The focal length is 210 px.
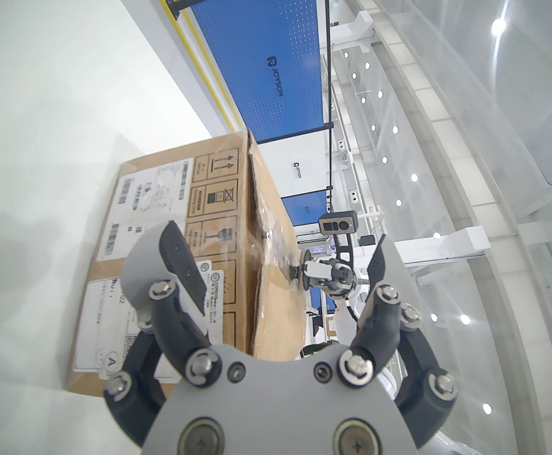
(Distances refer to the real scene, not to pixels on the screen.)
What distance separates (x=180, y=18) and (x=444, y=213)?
20.139ft

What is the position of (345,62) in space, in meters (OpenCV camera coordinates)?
(2.134, -5.607, 6.724)

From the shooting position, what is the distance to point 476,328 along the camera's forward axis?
4520 millimetres

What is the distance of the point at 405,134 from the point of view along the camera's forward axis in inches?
228.65

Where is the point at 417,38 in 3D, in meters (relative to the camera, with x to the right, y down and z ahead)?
(3.468, -4.854, 4.826)

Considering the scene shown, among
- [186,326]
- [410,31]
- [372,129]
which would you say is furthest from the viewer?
[372,129]

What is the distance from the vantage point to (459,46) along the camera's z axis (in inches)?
151.99

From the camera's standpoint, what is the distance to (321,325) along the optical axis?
261.1cm

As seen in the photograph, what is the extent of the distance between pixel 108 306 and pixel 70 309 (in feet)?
0.142

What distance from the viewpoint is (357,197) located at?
21.475 feet

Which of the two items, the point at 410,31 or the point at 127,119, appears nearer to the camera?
the point at 127,119

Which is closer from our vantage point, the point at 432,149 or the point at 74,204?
the point at 74,204

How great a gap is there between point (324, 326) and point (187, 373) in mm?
2877

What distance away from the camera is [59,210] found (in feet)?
0.563

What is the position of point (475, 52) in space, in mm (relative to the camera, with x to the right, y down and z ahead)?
(3858, -3489, 3576)

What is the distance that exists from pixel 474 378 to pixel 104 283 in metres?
7.407

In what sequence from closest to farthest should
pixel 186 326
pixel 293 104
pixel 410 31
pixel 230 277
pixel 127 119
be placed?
pixel 186 326
pixel 230 277
pixel 127 119
pixel 293 104
pixel 410 31

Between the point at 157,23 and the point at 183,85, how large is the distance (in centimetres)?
38.3

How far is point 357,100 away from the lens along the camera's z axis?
6862 mm

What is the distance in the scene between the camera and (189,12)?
148.6 centimetres

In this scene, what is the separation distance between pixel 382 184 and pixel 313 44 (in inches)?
228.25

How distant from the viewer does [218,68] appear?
1.893m

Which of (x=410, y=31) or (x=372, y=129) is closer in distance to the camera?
(x=410, y=31)
